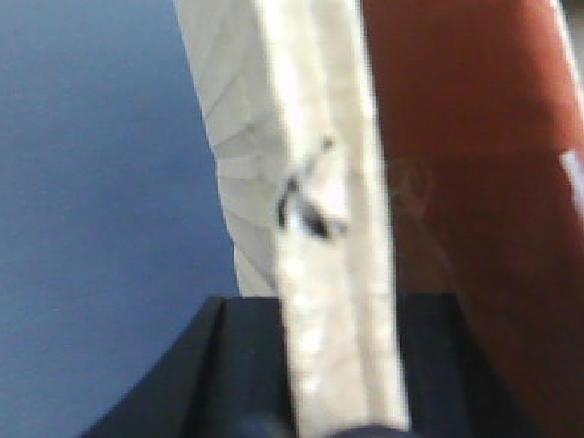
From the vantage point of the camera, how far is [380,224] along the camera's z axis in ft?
0.27

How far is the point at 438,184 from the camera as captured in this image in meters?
0.14

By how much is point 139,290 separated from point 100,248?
0.142ft

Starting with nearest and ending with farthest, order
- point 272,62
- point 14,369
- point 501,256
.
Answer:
point 272,62 → point 501,256 → point 14,369

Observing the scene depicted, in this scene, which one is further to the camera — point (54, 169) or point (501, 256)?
point (54, 169)

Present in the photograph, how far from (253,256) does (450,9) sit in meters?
0.08

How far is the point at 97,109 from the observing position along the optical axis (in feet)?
1.92

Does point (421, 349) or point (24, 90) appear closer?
point (421, 349)

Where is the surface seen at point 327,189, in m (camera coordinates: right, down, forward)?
(0.004, -0.003, 0.081)

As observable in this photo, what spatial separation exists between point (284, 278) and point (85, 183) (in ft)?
1.63

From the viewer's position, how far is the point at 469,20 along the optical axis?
0.12m

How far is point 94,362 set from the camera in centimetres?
50.3

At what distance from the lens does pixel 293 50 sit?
0.08m

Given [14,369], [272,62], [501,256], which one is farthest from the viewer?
[14,369]

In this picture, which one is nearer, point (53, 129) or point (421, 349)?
point (421, 349)

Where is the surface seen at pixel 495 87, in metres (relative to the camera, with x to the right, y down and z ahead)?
(0.033, -0.021, 0.116)

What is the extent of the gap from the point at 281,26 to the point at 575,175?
0.05 m

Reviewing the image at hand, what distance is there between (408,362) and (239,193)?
81 millimetres

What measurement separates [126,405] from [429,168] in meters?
0.08

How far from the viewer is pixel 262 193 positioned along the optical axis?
111mm

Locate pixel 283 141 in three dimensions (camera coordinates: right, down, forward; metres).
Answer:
(-0.001, -0.009, 0.082)

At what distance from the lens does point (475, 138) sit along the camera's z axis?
124mm

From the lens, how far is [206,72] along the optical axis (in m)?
0.16
